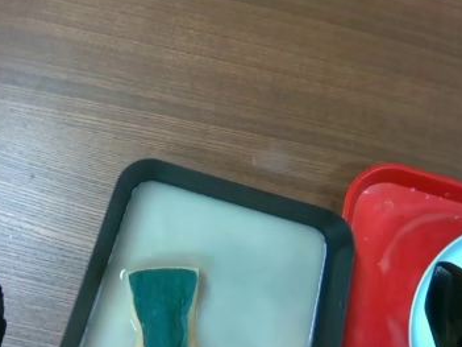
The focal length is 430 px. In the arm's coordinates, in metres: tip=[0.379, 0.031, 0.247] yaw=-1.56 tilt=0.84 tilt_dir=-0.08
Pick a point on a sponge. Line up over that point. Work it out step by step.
Sponge: pixel (163, 286)
Going straight down, the gripper lands at: (180, 298)
Error right in the image ≈ -0.012 m
Error up in the image ≈ 0.008 m
Image right, in the arm's axes = (cos(yaw), sin(yaw)) = (cos(-1.56), sin(-1.56)) = (0.011, -1.000)
Image up, in the arm's axes = (-sin(yaw), cos(yaw)) = (1.000, 0.011)
Move = error right × image right + error up × image up = -0.012 × (0.011, -1.000) + 0.008 × (1.000, 0.011) = (0.008, 0.012) m
Target = tip + move = (0.379, 0.031) + (0.008, 0.012) = (0.387, 0.043) m
Distance to move = √(0.008² + 0.012²) = 0.014 m
Already lined up (within 0.02 m)? 0.014 < 0.02, so yes
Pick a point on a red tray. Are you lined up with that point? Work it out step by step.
Red tray: pixel (412, 209)
Going straight down, the gripper lands at: (180, 298)
Error right in the image ≈ 0.204 m
Error up in the image ≈ 0.076 m
Image right, in the arm's axes = (cos(yaw), sin(yaw)) = (cos(-1.56), sin(-1.56)) = (0.011, -1.000)
Image up, in the arm's axes = (-sin(yaw), cos(yaw)) = (1.000, 0.011)
Move = error right × image right + error up × image up = 0.204 × (0.011, -1.000) + 0.076 × (1.000, 0.011) = (0.078, -0.203) m
Target = tip + move = (0.379, 0.031) + (0.078, -0.203) = (0.457, -0.172) m
Distance to move = √(0.078² + (-0.203)²) = 0.217 m
Lined up (within 0.02 m)? 0.217 ≥ 0.02, so no
